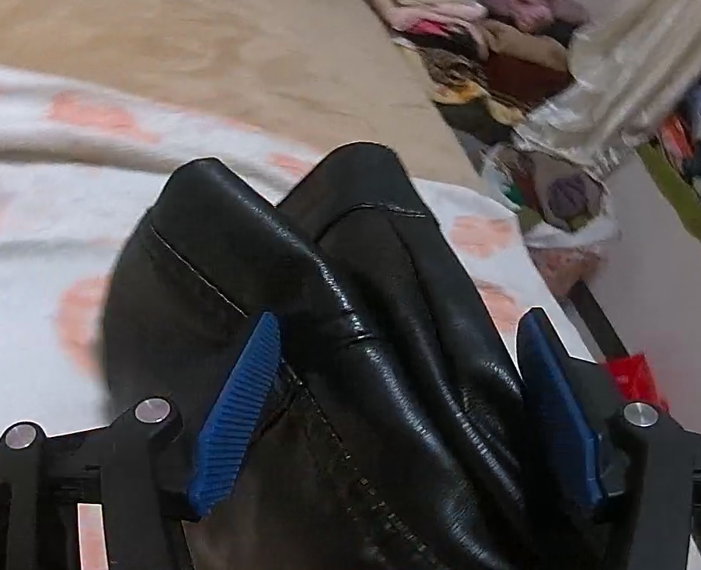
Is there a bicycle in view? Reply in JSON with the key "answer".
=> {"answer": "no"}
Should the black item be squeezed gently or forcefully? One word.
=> Gently
checking depth order, the tan bed at (165, 19) or point (336, 84) nearer the camera?
=> tan bed at (165, 19)
Is point (30, 373) less than 60 centimetres away from where the picture was taken?
=> Yes
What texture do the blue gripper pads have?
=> Fine parallel ridges
Which is the more faraway one, point (174, 43) or point (686, 438)?
=> point (174, 43)
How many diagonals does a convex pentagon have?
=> A convex pentagon has five diagonals.
